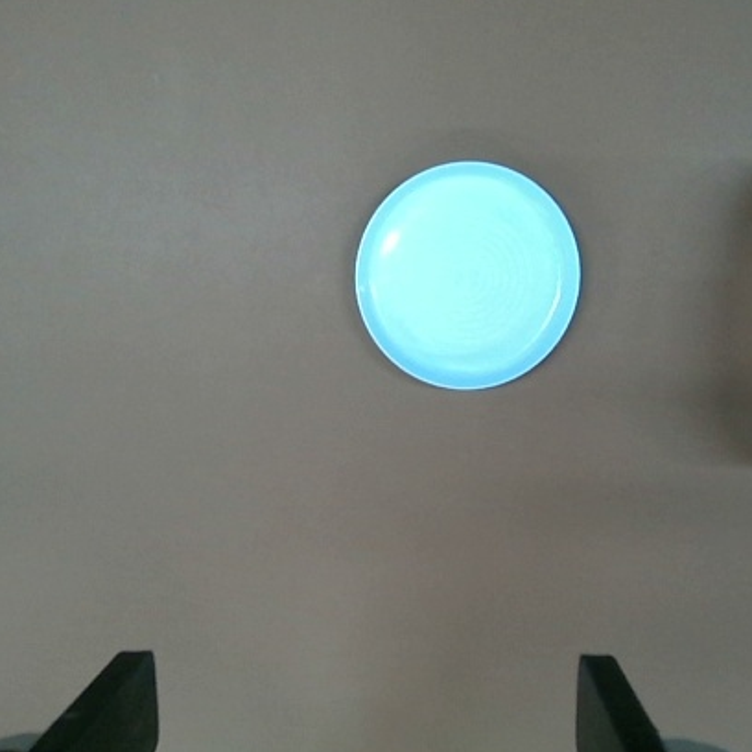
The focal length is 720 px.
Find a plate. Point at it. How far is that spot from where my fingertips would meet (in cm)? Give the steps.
Where the fingertips would meet: pixel (366, 694), depth ≈ 16.4 cm
Plate: pixel (469, 264), depth ≈ 59.9 cm
Forward = object depth - fingertip depth = 59.9 - 16.4 = 43.5 cm
Right of the fingertips ≈ 5.9 cm
Down from the fingertips ≈ -19.6 cm
Total distance = sqrt(forward^2 + right^2 + down^2) = sqrt(43.5^2 + 5.9^2 + (-19.6)^2) = 48.1 cm
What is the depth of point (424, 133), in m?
0.586
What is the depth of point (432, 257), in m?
0.598
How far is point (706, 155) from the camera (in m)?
0.579
